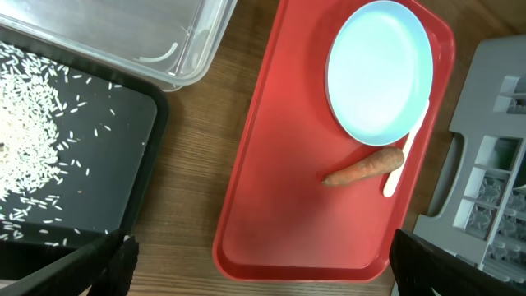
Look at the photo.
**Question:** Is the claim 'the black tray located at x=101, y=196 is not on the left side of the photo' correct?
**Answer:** no

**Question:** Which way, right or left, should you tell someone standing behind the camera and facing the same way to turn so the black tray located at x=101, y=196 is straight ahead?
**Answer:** left

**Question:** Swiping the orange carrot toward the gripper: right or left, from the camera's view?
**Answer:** left

